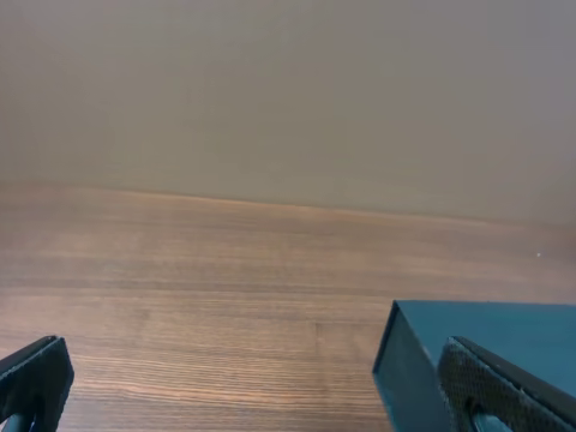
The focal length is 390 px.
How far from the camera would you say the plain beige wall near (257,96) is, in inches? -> 22.0 inches
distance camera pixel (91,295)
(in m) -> 0.377 metres
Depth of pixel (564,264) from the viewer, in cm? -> 57.3 centimetres
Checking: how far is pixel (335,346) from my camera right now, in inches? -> 14.3 inches
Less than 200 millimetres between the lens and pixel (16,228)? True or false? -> false
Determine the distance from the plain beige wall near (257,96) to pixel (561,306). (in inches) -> 16.8 inches
